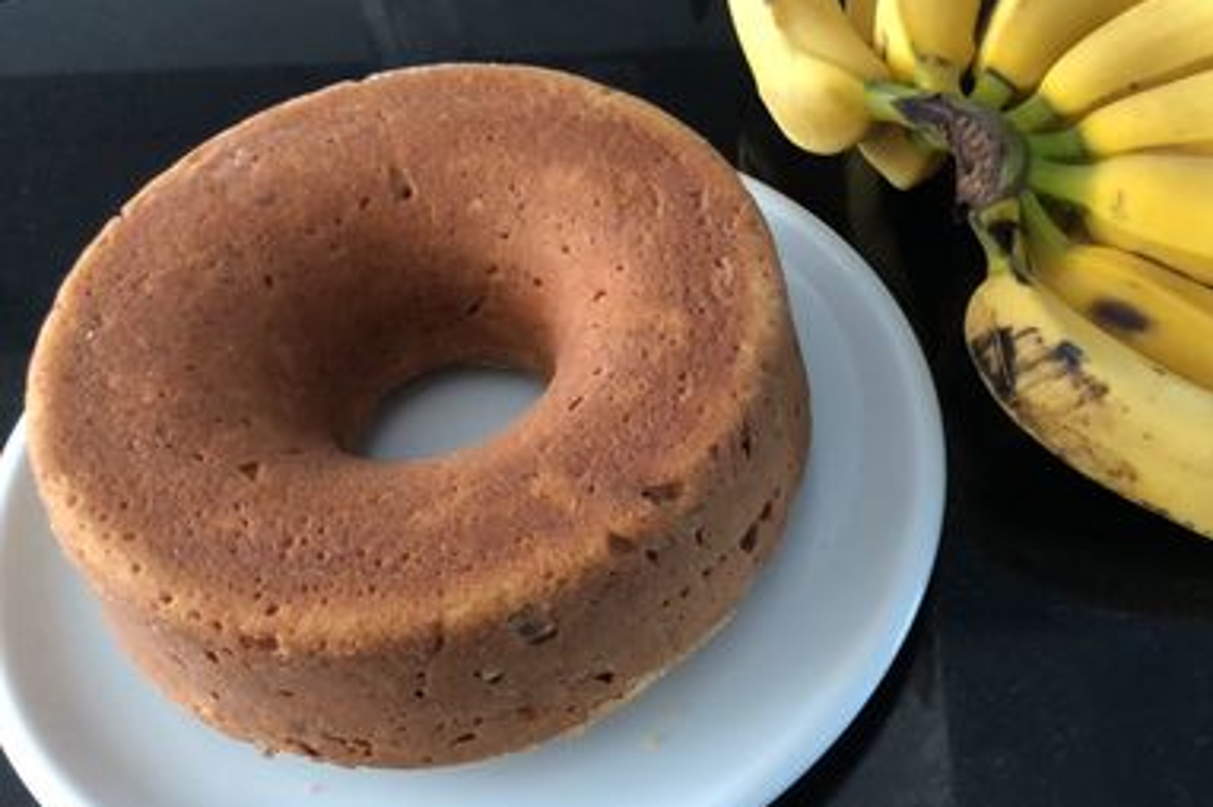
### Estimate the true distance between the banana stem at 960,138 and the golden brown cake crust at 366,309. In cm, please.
Around 17.3 cm

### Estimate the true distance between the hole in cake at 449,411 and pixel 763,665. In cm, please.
Around 12.1 cm

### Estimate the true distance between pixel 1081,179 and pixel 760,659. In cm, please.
Around 16.1 cm

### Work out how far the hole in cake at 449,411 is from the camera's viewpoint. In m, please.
Around 0.756 m

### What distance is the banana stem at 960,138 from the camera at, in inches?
Around 28.6 in

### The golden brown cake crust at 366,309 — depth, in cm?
Around 73.1 cm

